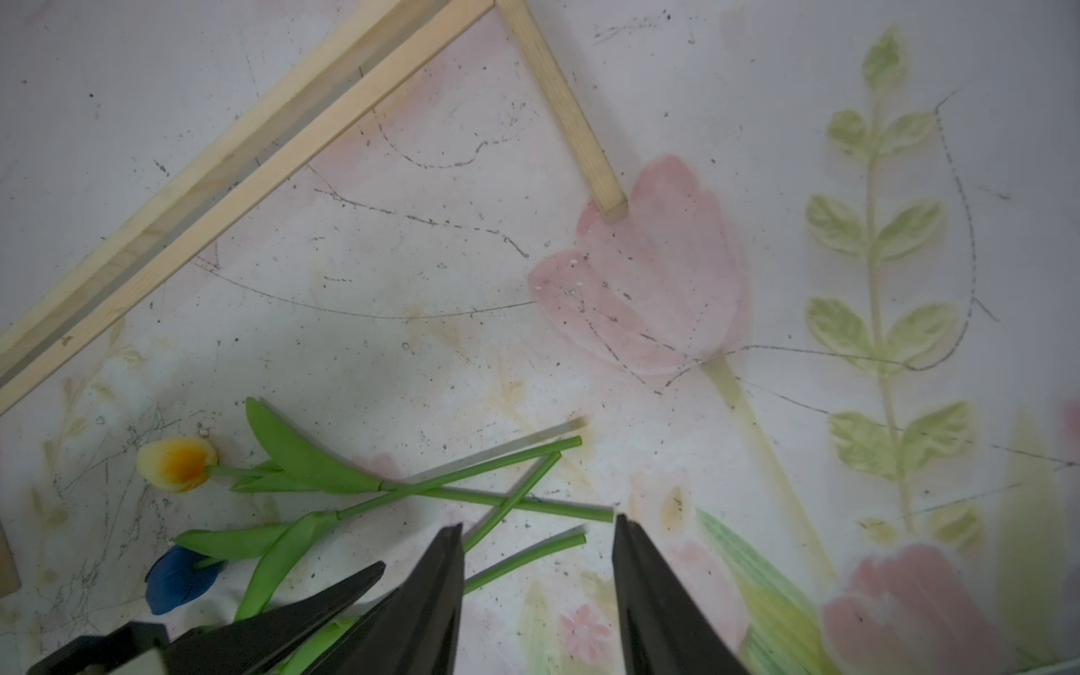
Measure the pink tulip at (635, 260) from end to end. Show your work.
Actual size ≈ 9.6 cm
Endpoints: (586, 208), (719, 349)
Size in pixels = √((719 - 586)² + (349 - 208)²) = 194 px
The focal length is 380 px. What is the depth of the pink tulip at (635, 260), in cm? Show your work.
Depth = focal length × actual size / size in pixels = 380 × 9.6 / 194 = 18.8 cm
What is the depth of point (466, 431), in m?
0.22
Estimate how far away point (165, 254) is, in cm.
25.0
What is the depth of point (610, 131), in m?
0.20
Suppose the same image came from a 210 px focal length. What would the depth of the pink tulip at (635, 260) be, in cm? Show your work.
Depth = focal length × actual size / size in pixels = 210 × 9.6 / 194 = 10.4 cm
